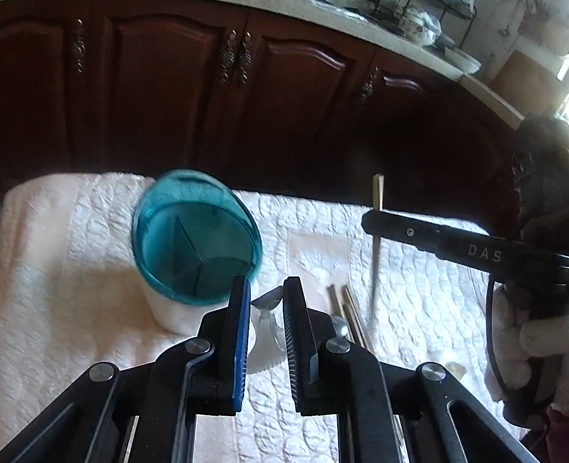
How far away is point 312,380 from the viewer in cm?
7.4

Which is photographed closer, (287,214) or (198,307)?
(198,307)

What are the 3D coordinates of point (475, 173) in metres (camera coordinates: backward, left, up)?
(-0.918, -0.660, 0.189)

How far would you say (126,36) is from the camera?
0.58 m

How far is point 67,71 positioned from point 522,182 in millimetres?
918

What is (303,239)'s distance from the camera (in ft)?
1.46

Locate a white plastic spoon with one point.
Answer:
[265,299]

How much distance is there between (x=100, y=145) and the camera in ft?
2.60

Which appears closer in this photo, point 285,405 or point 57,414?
point 57,414

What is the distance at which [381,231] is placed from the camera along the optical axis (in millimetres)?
208

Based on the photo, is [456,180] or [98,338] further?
[456,180]

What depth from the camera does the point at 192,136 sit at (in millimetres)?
873

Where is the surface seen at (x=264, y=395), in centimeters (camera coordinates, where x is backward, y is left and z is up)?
(-30.8, 2.0, -17.9)

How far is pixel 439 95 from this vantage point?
97.3 centimetres

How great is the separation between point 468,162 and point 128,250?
3.480 ft

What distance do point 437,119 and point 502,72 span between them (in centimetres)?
66.4

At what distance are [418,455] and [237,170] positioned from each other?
1014 mm

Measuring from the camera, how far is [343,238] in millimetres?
464
